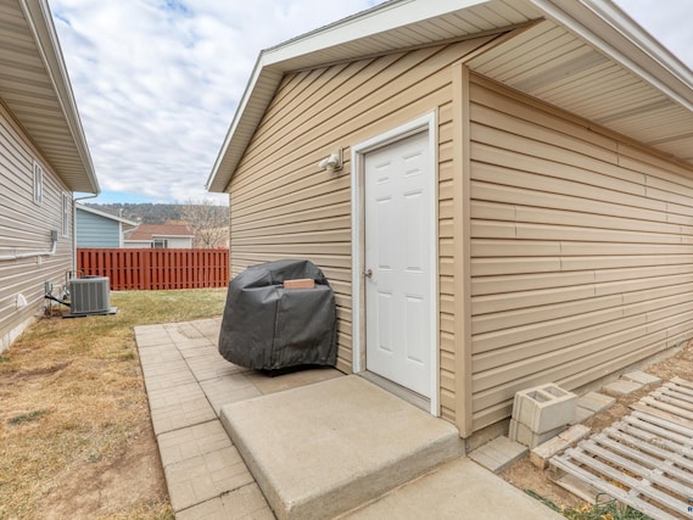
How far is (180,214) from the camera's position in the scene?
32.1 metres

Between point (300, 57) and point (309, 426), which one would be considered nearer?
point (309, 426)

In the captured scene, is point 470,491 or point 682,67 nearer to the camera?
point 470,491

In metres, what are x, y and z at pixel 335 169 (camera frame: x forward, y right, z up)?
(3.59, -0.11, 0.91)

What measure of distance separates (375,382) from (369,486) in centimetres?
124

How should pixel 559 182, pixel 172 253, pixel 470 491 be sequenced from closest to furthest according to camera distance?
pixel 470 491, pixel 559 182, pixel 172 253

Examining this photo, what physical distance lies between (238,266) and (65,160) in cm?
424

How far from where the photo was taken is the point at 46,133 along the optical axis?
6.00 meters

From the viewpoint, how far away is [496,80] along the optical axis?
2.44 meters

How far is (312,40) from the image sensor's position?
11.2 ft

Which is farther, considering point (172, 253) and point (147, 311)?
point (172, 253)

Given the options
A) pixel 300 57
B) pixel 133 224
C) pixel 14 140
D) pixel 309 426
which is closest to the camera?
pixel 309 426

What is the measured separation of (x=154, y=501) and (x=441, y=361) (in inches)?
70.5

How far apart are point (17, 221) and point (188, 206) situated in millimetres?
26987

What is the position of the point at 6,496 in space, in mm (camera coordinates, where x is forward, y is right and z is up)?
(1822, -1731, -1204)

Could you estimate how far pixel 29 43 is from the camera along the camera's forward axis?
352 centimetres

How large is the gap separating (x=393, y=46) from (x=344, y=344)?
8.56 ft

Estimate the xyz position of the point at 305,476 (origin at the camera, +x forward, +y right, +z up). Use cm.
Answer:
(171, -20, -104)

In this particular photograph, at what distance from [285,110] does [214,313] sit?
164 inches

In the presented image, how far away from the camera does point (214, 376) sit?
3.46m

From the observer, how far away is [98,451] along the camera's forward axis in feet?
7.43

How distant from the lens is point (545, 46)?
6.88ft

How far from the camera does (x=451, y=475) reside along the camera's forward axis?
1.98 metres
